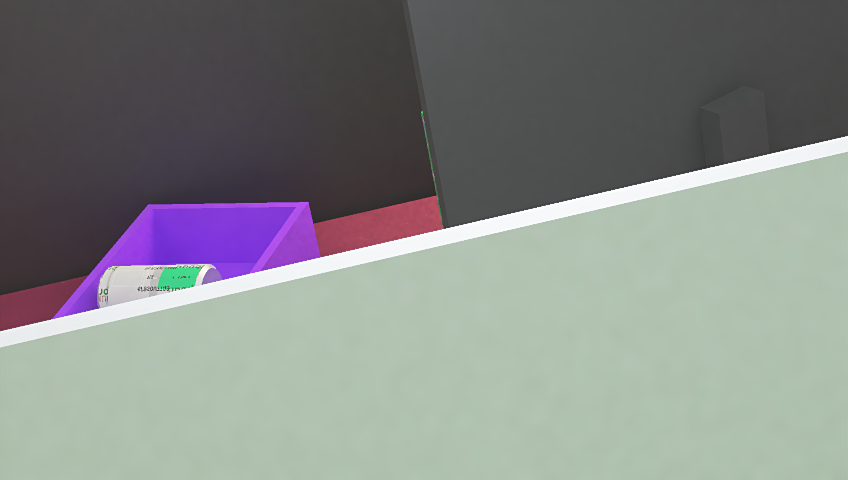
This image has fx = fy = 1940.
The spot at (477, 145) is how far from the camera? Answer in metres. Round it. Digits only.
1.6

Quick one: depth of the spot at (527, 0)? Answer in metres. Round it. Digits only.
1.6

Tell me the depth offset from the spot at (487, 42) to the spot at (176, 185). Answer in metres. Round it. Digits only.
0.7

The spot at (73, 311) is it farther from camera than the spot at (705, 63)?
yes

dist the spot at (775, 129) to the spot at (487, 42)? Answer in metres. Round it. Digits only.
0.4

